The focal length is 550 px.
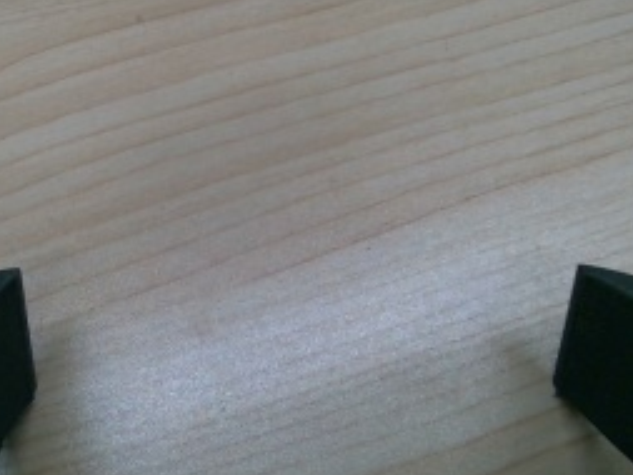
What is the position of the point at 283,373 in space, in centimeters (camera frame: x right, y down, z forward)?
(-0.7, 2.7, 10.8)

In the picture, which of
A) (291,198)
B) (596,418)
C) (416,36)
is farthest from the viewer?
(416,36)

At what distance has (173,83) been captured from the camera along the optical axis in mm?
139

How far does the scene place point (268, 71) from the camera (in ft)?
0.475

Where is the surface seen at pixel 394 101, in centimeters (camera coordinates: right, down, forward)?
(1.9, -3.5, 14.4)

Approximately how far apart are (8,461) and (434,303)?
0.090 meters

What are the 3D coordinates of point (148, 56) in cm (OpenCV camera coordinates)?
(-4.5, -4.9, 14.3)

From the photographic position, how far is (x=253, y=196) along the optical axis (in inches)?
4.96

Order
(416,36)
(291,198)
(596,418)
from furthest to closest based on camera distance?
(416,36), (291,198), (596,418)

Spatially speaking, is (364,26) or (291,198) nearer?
(291,198)

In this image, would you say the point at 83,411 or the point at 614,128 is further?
the point at 614,128

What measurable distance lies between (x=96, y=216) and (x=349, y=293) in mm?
59

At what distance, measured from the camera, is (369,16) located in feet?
0.520

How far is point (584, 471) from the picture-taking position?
0.353 feet

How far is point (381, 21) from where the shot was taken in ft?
0.518

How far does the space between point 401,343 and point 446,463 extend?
2.4 cm

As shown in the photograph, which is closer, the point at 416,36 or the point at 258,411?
the point at 258,411

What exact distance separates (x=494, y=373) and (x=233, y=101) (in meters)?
0.087

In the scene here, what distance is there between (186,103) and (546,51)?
0.322ft

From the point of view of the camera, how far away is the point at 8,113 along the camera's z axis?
0.129m

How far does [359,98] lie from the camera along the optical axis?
0.470 feet

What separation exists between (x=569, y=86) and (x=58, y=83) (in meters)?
0.133

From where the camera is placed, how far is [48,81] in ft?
0.444
